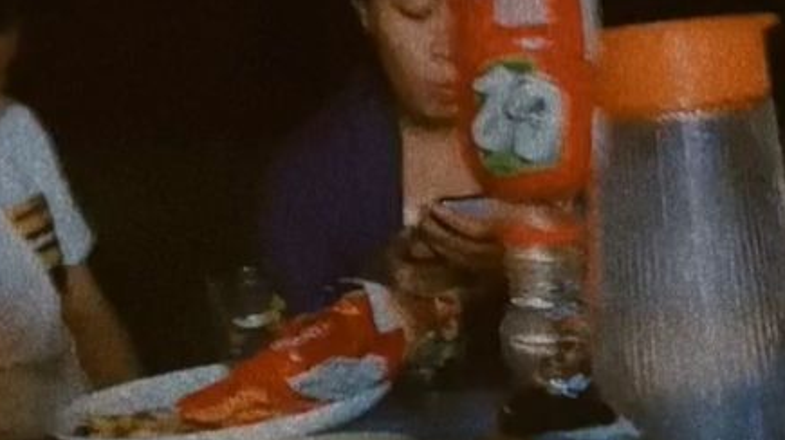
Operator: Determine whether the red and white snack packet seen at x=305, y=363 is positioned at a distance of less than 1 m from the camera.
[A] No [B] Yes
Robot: [A]
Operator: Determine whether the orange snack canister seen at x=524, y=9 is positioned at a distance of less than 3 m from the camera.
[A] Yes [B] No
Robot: [A]
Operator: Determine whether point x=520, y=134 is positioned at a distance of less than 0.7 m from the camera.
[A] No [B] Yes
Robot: [A]
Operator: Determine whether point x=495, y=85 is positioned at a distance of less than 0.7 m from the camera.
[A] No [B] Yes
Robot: [A]
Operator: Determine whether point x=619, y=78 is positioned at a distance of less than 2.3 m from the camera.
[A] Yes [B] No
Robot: [A]
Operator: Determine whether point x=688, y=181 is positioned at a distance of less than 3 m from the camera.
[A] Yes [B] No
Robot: [A]
